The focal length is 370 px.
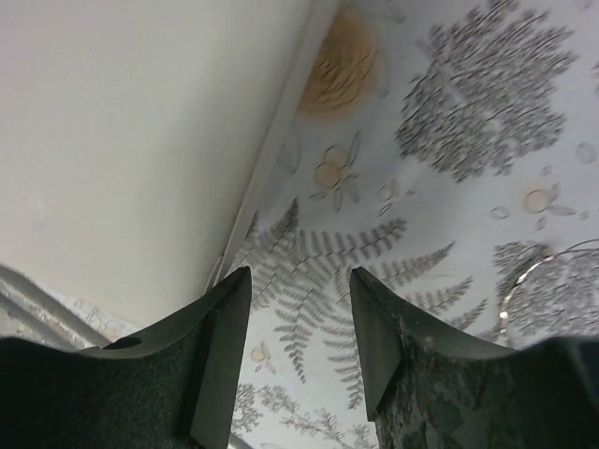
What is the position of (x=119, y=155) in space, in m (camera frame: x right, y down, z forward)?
(-0.067, -0.027, 0.133)

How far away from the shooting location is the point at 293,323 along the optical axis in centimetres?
17.7

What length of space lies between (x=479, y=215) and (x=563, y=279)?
45 mm

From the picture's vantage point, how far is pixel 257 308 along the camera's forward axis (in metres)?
0.177

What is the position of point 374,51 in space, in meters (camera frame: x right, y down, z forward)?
(0.026, -0.063, 0.130)

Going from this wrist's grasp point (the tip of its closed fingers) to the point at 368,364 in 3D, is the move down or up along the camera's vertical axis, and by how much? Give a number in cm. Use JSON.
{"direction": "down", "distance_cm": 2.3}

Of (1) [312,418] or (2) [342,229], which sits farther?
(1) [312,418]

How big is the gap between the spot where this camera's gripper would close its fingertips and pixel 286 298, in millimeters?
28

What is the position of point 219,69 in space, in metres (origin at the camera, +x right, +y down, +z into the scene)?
(-0.029, -0.055, 0.126)

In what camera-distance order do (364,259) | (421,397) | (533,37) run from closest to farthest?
1. (421,397)
2. (533,37)
3. (364,259)

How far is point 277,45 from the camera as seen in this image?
12.4cm

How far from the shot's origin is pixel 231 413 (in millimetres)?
113

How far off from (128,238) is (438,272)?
12.6cm

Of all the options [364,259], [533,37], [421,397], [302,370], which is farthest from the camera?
[302,370]

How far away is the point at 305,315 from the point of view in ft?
0.571

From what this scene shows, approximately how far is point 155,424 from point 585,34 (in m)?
0.163

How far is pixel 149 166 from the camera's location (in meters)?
0.133

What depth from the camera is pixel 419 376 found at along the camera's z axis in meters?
0.064

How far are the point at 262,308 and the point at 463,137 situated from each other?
0.115m

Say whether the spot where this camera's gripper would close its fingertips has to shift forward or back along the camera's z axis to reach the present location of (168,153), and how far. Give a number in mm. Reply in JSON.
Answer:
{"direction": "back", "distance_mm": 18}

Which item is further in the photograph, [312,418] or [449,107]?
[312,418]

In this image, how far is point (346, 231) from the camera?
0.512 ft

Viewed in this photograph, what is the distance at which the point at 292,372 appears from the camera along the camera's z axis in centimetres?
18.8

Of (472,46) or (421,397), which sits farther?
(472,46)

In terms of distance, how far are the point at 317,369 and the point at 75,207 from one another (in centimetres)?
13.2

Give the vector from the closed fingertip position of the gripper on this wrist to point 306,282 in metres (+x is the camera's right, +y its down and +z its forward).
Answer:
(0.002, 0.006, 0.018)

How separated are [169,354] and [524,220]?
13.8cm
